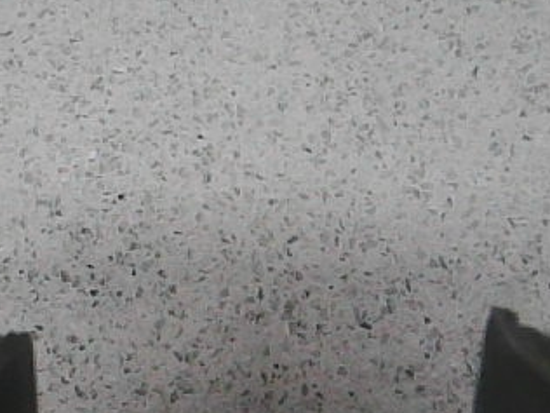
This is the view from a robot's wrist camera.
<question>What's the distance between the spot at (79, 107) and the spot at (249, 358) (meters)?</question>
<answer>0.095</answer>
<question>What's the distance between the spot at (140, 68) and the spot at (521, 72) (meters)?</question>
<answer>0.121</answer>
<question>What's the distance between the spot at (536, 293) and the spot at (498, 286) (meters)?</question>
<answer>0.011</answer>
<question>What's the z-distance of the spot at (521, 72) from the camera (meters)?</question>
<answer>0.274</answer>
